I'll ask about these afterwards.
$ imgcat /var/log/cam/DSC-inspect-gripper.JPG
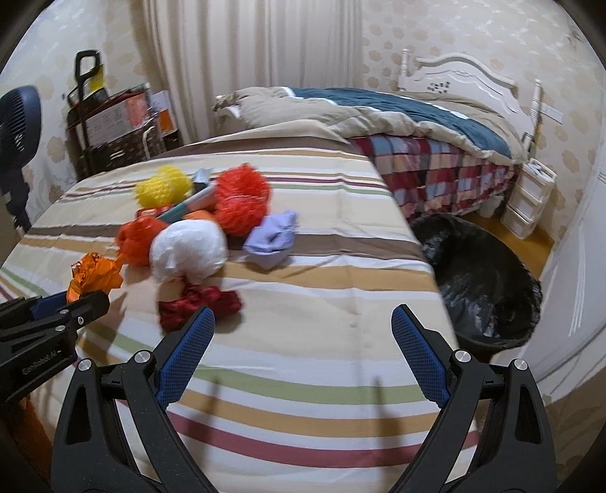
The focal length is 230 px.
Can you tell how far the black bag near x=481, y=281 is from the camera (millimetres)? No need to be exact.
352 millimeters.
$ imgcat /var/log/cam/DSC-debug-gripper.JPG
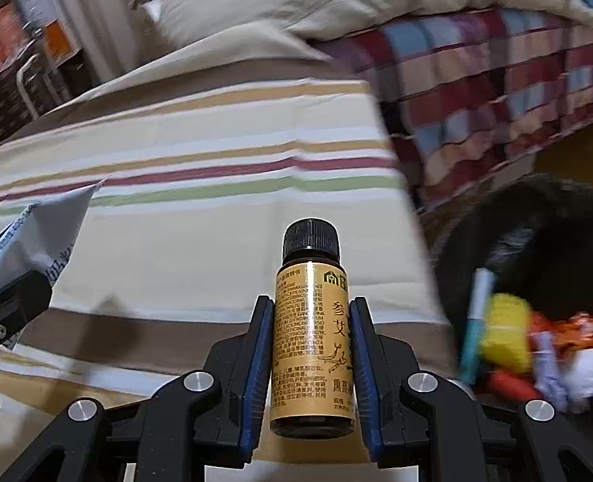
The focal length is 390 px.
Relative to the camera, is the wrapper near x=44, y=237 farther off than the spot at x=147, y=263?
Nope.
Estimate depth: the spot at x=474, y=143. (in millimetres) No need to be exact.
650 millimeters.
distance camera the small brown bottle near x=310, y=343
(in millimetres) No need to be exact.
101 millimeters.
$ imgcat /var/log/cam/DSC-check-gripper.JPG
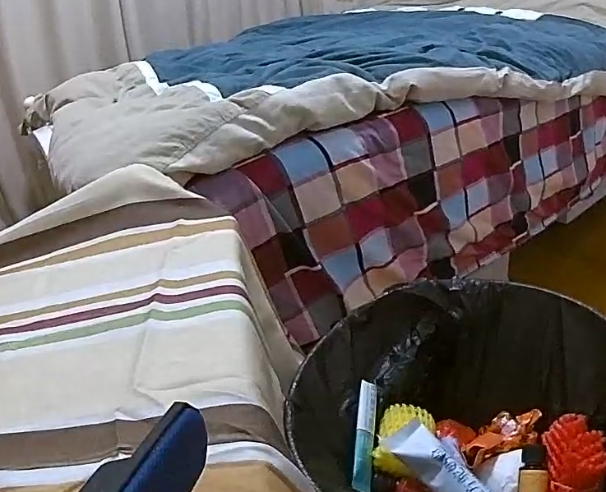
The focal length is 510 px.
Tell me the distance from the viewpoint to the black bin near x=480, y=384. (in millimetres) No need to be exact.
429 millimeters.
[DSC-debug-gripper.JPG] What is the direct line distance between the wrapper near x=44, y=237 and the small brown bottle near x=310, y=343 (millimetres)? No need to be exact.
123 millimeters.
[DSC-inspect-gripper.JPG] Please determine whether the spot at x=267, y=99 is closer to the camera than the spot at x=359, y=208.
Nope.
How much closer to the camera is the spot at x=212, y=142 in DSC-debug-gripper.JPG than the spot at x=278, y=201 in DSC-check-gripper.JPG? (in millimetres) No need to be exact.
373 millimeters.
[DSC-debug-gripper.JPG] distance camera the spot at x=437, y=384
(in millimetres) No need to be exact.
75 millimeters.
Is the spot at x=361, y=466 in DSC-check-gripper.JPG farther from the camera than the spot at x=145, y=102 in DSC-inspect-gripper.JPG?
Nope.
